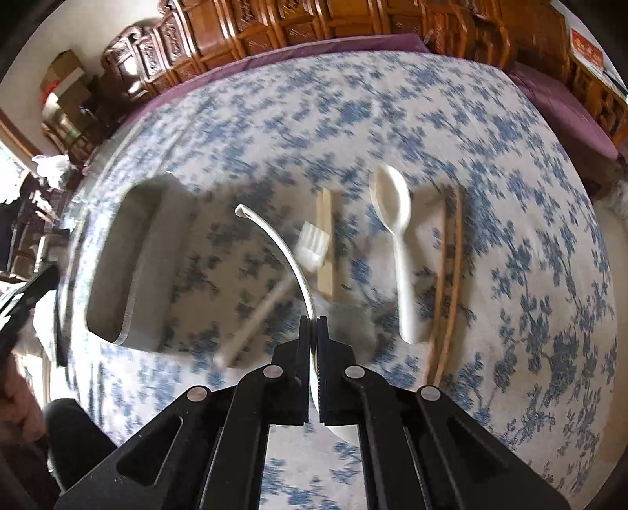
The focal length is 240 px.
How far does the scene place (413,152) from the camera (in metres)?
0.23

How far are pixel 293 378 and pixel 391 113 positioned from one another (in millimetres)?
327

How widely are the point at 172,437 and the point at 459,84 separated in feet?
1.71

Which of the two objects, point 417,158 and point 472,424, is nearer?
point 472,424

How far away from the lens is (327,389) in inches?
2.94

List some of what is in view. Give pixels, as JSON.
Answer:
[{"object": "white spoon", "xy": [283, 246]}]

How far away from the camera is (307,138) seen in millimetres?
278

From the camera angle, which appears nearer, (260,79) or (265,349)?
(265,349)

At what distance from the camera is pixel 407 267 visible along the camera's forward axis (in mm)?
189

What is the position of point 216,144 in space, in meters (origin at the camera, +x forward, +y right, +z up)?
(0.328, -0.152, 0.191)

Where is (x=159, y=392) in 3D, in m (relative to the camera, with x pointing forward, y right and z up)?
(0.196, -0.166, -0.138)

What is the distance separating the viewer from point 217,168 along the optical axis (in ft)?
0.98

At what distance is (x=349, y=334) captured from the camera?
182 mm

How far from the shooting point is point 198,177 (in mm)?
304

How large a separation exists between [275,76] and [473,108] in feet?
1.28

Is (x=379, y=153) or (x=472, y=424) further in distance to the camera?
(x=379, y=153)

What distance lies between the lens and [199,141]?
35.0cm

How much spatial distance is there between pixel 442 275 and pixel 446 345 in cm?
5.7
